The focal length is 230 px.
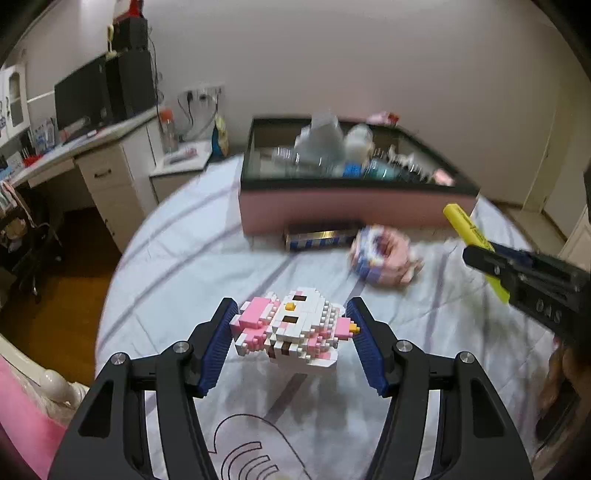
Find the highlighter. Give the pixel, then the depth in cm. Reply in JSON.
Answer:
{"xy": [468, 229], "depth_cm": 14.9}

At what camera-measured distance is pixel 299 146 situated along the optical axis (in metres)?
0.231

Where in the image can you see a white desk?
(94, 143)

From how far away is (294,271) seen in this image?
18.1cm

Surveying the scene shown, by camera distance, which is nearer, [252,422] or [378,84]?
[252,422]

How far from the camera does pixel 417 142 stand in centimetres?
31.9

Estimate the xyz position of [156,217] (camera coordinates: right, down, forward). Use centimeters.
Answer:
(-15.5, -3.0, 23.0)

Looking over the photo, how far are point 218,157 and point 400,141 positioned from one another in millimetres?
968

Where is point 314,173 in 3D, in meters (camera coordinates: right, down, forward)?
(0.024, -0.068, 0.213)

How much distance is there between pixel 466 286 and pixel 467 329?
4.9 cm

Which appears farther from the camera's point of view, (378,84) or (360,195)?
(378,84)

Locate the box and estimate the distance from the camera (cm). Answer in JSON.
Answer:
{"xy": [332, 210], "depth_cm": 20.2}

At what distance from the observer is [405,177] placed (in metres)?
0.228

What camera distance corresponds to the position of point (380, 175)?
215 millimetres

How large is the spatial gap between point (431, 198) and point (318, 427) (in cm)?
22.5

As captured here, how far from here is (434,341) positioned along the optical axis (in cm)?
13.2

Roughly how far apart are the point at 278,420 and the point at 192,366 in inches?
2.72

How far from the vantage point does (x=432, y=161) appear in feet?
0.938

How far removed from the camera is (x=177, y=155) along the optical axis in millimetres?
1028

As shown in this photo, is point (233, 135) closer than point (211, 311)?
No

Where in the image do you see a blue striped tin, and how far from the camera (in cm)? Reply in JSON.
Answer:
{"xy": [321, 236], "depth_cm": 19.7}
